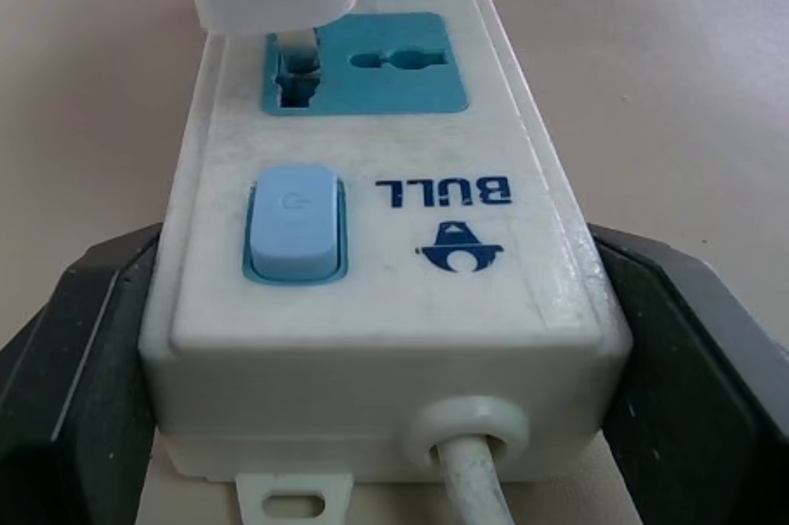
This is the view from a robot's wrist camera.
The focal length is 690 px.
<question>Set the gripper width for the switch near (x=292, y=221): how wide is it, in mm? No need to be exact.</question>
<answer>About 11 mm.</answer>
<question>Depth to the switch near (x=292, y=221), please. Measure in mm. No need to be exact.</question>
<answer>About 88 mm.</answer>
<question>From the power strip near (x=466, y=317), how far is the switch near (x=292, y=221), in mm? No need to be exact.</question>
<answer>About 24 mm.</answer>
